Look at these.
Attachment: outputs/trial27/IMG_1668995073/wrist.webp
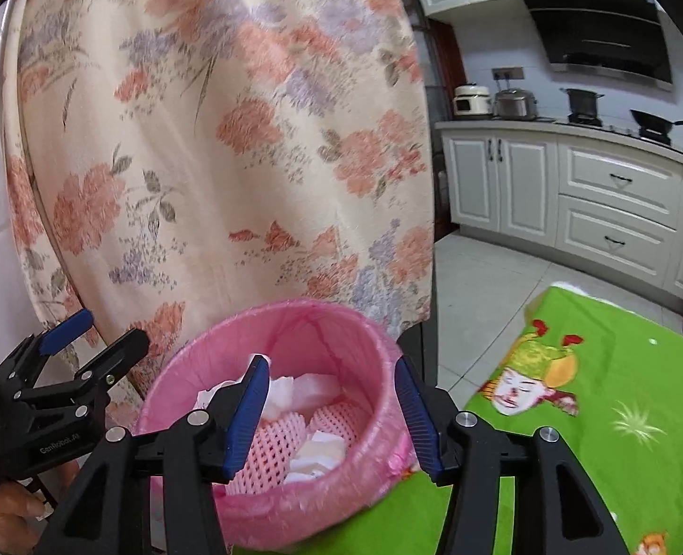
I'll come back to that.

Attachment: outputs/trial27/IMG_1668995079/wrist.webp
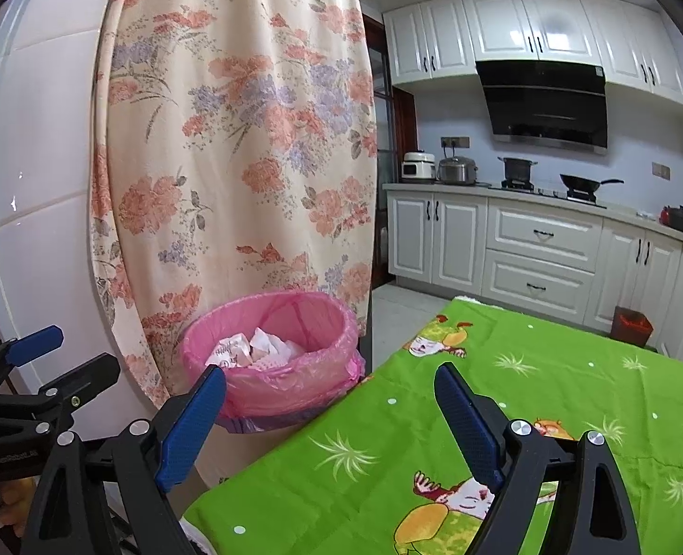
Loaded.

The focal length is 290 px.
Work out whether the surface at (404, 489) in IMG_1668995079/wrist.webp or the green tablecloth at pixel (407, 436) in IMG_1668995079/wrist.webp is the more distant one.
the green tablecloth at pixel (407, 436) in IMG_1668995079/wrist.webp

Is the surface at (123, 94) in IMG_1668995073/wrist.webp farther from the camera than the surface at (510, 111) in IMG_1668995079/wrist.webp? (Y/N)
N

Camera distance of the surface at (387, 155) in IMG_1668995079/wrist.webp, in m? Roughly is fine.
2.31 meters

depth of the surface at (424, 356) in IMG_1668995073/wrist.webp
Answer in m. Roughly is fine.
0.76 meters

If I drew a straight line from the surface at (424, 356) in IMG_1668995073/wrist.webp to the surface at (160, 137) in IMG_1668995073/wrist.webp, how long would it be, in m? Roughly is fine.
0.77 meters

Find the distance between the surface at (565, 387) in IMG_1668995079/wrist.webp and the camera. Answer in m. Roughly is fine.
0.30 meters

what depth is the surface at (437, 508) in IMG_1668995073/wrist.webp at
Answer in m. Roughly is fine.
0.16 meters

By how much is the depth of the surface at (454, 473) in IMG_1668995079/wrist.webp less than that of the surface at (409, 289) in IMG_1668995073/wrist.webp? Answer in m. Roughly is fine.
0.37 meters

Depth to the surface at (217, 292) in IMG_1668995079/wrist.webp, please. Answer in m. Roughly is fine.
0.53 meters

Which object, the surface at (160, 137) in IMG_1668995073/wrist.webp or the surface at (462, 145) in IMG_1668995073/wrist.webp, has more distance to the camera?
the surface at (462, 145) in IMG_1668995073/wrist.webp

